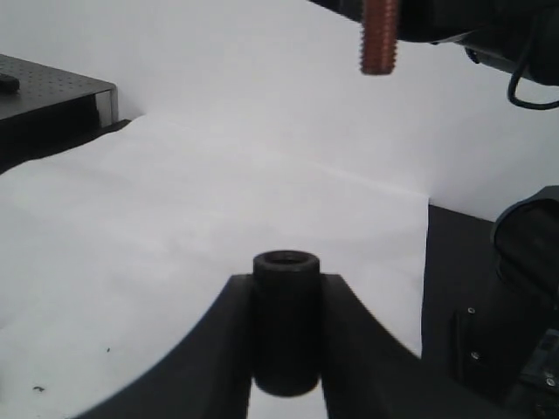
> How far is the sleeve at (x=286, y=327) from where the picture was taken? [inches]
~4.1in
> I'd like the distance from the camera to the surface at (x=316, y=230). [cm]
~59.7cm
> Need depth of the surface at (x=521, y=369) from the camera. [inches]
~16.1in
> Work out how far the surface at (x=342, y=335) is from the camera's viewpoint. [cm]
~8.4cm
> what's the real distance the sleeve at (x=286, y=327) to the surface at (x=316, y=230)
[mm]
~495mm
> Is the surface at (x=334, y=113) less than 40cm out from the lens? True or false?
False
